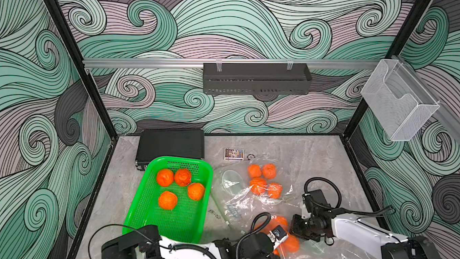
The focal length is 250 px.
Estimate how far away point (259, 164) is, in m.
1.092
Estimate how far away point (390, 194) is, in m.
0.976
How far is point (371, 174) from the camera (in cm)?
109.6
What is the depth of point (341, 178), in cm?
107.4
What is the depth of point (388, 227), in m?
0.976
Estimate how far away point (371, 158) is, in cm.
109.8
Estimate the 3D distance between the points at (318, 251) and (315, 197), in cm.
23.9
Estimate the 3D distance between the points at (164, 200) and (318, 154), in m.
0.733
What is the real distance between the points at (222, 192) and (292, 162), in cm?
36.0
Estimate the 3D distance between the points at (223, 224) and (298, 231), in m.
0.275
